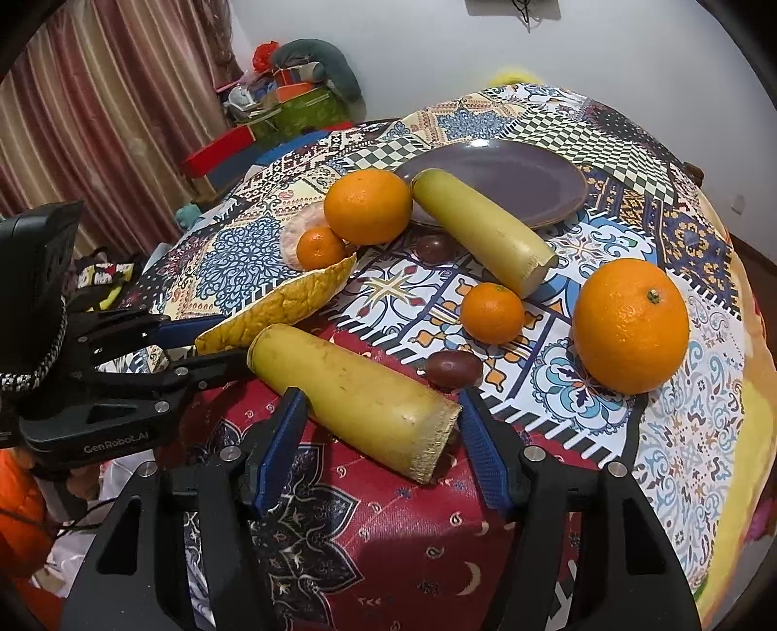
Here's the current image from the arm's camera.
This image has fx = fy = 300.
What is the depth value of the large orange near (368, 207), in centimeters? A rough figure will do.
~18 centimeters
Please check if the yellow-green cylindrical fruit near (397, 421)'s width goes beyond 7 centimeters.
nope
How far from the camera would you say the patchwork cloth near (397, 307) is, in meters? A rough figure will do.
~0.18 meters
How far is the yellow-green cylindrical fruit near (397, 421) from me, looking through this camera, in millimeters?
~100 millimeters
